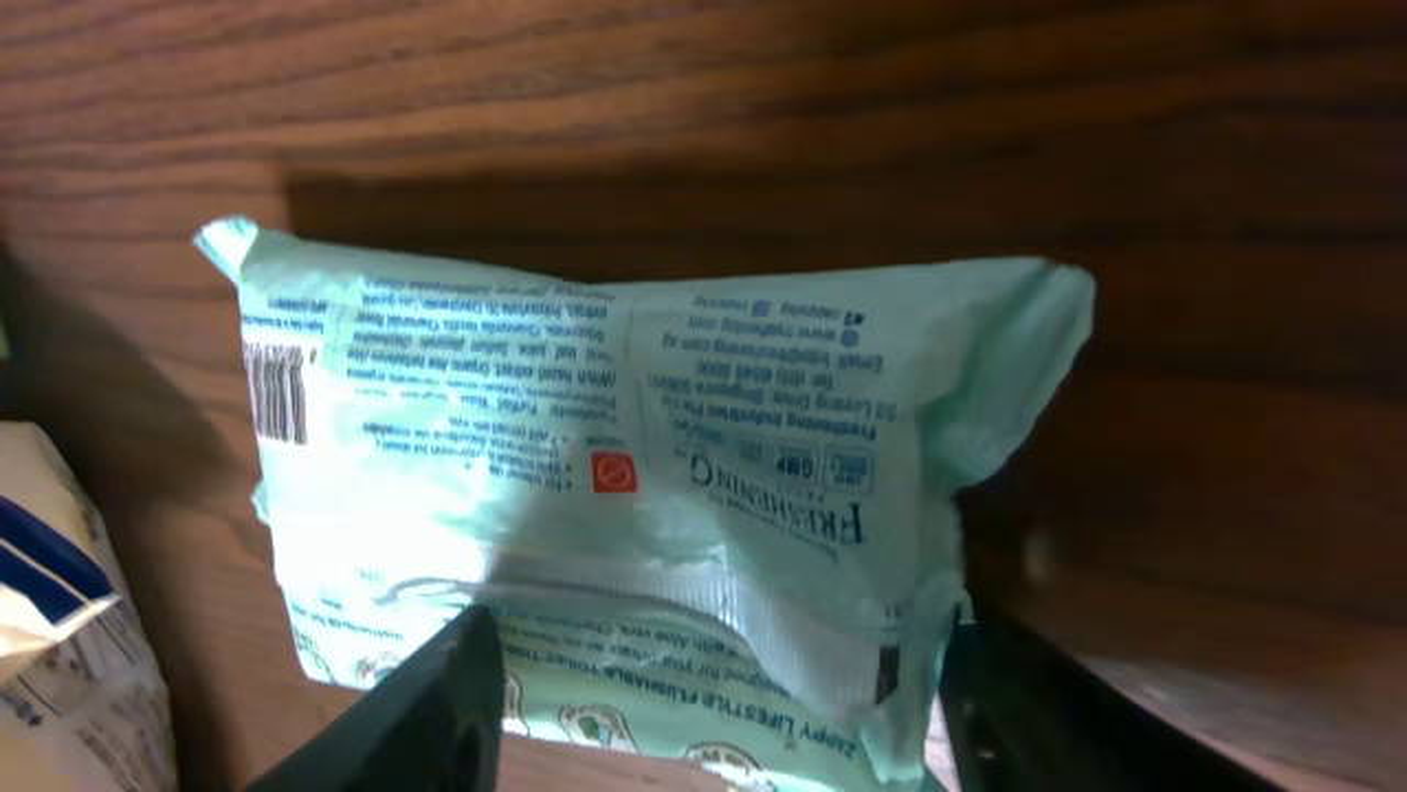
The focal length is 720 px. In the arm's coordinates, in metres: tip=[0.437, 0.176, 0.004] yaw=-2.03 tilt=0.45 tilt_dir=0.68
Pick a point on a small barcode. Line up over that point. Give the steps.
Small barcode: pixel (271, 361)
Spot straight below the gripper: (695, 655)
Offset right in the picture ≈ -0.058 m
Offset up in the picture ≈ 0.037 m
Picture right, in the arm's axes = (cos(yaw), sin(yaw)) = (cos(-2.03), sin(-2.03)) = (-0.443, -0.896)
Picture up, in the arm's axes = (-sin(yaw), cos(yaw)) = (0.896, -0.443)
Move = offset right × picture right + offset up × picture up = -0.058 × (-0.443, -0.896) + 0.037 × (0.896, -0.443) = (0.059, 0.036) m
Goal = tip + move = (0.437, 0.176) + (0.059, 0.036) = (0.496, 0.212) m
Length of the move = √(0.059² + 0.036²) = 0.069 m
Already lined up (within 0.02 m)? 0.069 ≥ 0.02, so no
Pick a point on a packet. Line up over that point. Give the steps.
Packet: pixel (651, 463)
Spot straight below the gripper: (695, 655)
Offset right in the picture ≈ -0.001 m
Offset up in the picture ≈ 0.030 m
Picture right, in the arm's axes = (cos(yaw), sin(yaw)) = (cos(-2.03), sin(-2.03)) = (-0.443, -0.896)
Picture up, in the arm's axes = (-sin(yaw), cos(yaw)) = (0.896, -0.443)
Move = offset right × picture right + offset up × picture up = -0.001 × (-0.443, -0.896) + 0.030 × (0.896, -0.443) = (0.027, -0.012) m
Goal = tip + move = (0.437, 0.176) + (0.027, -0.012) = (0.464, 0.164) m
Length of the move = √(0.027² + (-0.012)²) = 0.030 m
Already lined up (within 0.02 m)? 0.030 ≥ 0.02, so no
